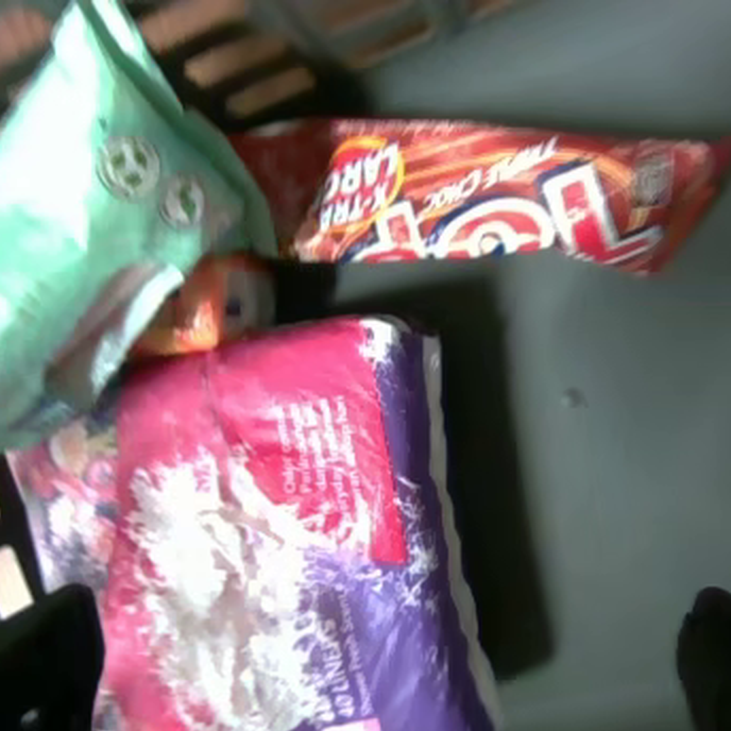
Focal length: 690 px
The lateral move that lines the hand up with the snack packet at (392, 190) is 0.3 centimeters right.
The TCP must translate sideways to align with the green wipes pack, by 6.0 centimeters left.
In this image, the depth of the green wipes pack is roughly 15.3 centimeters.
